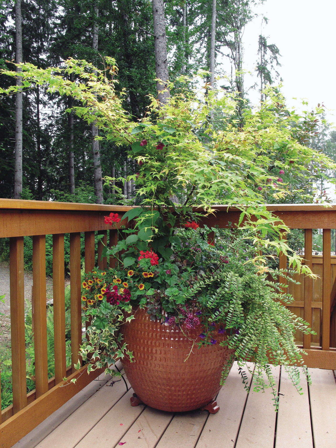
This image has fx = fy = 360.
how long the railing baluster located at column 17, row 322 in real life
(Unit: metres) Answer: That's around 0.71 m.
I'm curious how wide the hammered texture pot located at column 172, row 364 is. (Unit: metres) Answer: Probably around 0.54 m.
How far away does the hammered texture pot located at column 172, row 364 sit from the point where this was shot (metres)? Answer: Depth: 1.66 m.
